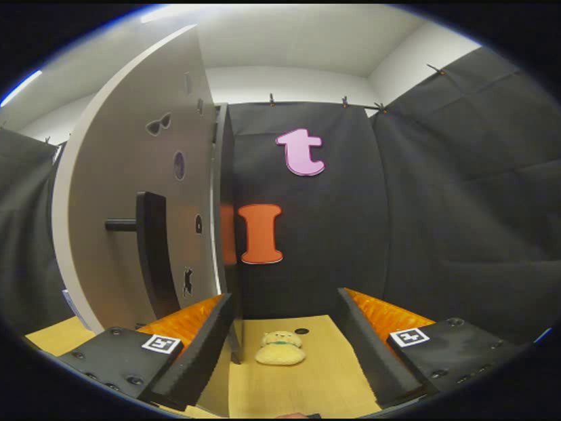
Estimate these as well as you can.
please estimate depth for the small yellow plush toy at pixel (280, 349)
22.1 in.

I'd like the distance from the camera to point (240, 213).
36.6 in.

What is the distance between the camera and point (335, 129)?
39.8 in.

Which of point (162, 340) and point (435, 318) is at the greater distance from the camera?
Point (435, 318).

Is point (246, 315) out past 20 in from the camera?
Yes.

